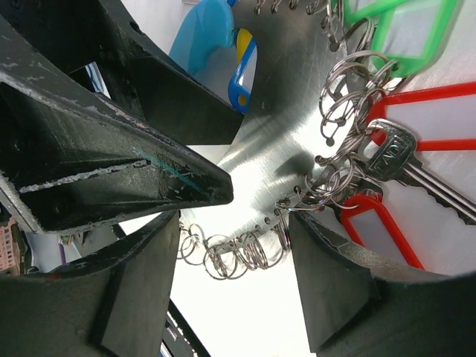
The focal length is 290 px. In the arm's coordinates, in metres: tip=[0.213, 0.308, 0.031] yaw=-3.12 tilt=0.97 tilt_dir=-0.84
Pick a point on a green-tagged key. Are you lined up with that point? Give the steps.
Green-tagged key: pixel (412, 30)
Going straight down, the gripper lands at: (261, 203)
Offset right in the image ≈ 0.069 m
Offset up in the image ≈ 0.078 m
Image right, in the arm's axes = (cos(yaw), sin(yaw)) = (cos(-3.12), sin(-3.12)) = (-1.000, -0.022)
Image up, in the arm's axes = (-sin(yaw), cos(yaw)) = (0.022, -1.000)
Move = offset right × image right + offset up × image up = 0.069 × (-1.000, -0.022) + 0.078 × (0.022, -1.000) = (-0.067, -0.080) m
New position = tip + move = (0.213, 0.308) + (-0.067, -0.080) = (0.146, 0.228) m
Length of the move = √((-0.067)² + (-0.080)²) = 0.104 m
Lined up (within 0.02 m)? 0.104 ≥ 0.02, so no
